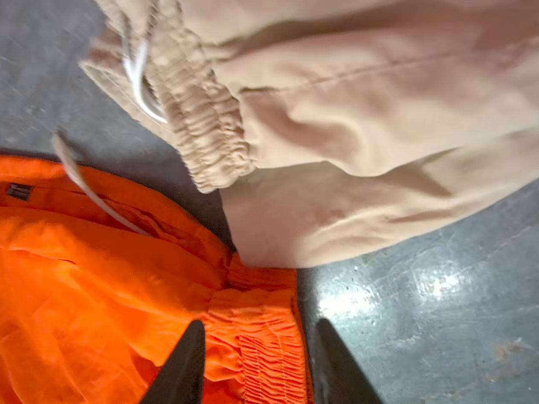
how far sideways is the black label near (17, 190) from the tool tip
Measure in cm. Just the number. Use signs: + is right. -24.2
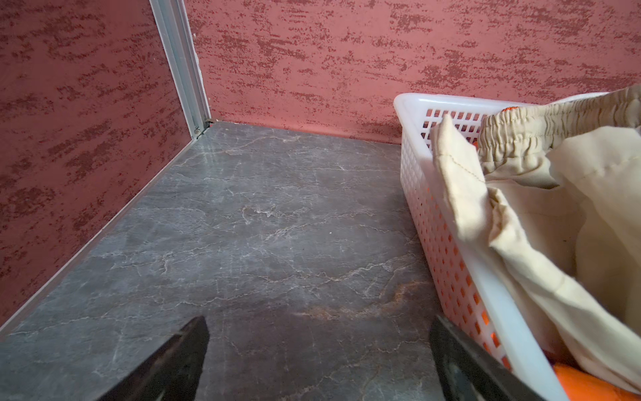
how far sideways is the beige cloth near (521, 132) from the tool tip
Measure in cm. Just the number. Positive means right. 20.2
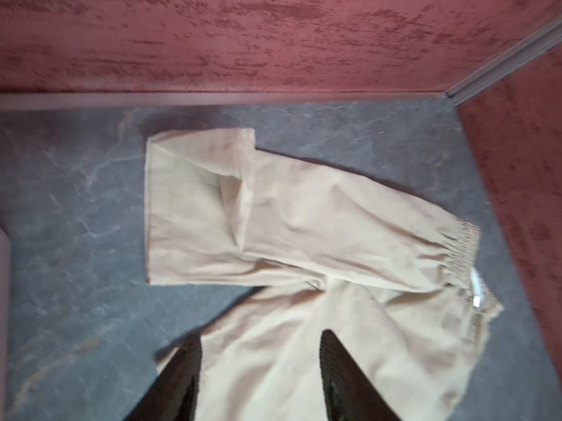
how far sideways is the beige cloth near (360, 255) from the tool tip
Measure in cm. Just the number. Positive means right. 15.7
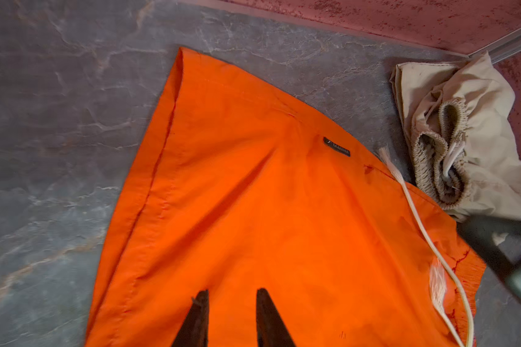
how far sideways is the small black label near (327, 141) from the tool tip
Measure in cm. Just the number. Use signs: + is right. 13.4
